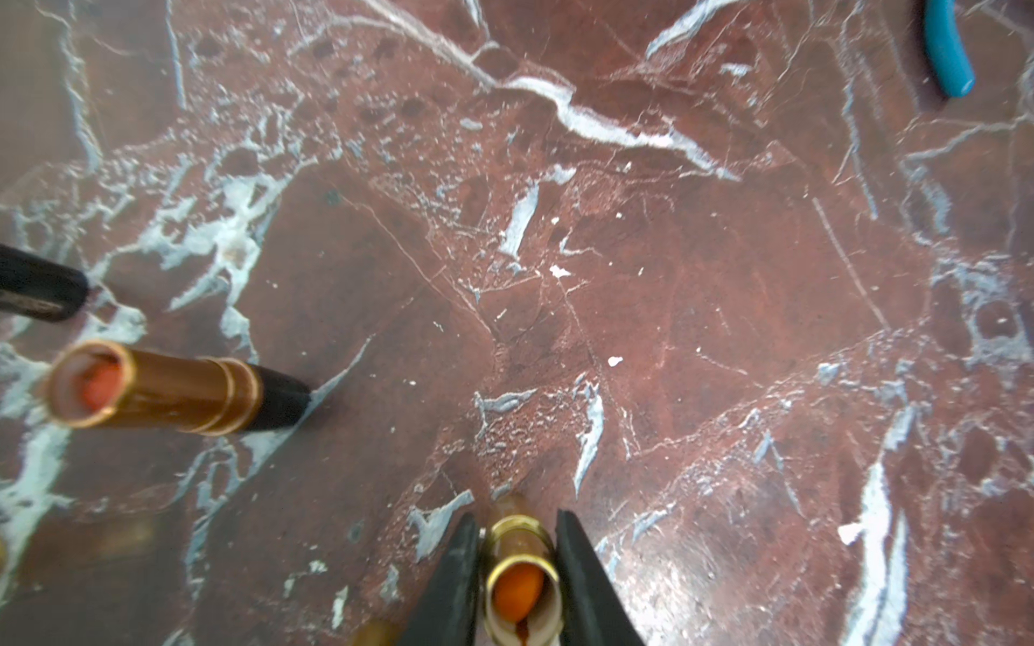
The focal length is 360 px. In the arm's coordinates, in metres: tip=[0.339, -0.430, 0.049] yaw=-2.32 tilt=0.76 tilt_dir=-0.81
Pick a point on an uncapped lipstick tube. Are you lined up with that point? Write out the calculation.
Uncapped lipstick tube: at (517, 587)
Going straight down, the gripper lands at: (516, 526)
Error right in the picture ≈ -0.001 m
Error up in the picture ≈ -0.008 m
Picture right, in the arm's axes = (cos(yaw), sin(yaw)) = (cos(-2.32), sin(-2.32)) = (-0.681, -0.732)
Picture up, in the arm's axes = (-sin(yaw), cos(yaw)) = (0.732, -0.681)
Move = error right × picture right + error up × picture up = -0.001 × (-0.681, -0.732) + (-0.008) × (0.732, -0.681) = (-0.005, 0.006) m
Goal = tip + move = (0.339, -0.430) + (-0.005, 0.006) = (0.334, -0.424) m
Length of the move = √((-0.005)² + 0.006²) = 0.008 m
Lined up (within 0.02 m)? 0.008 < 0.02, so yes
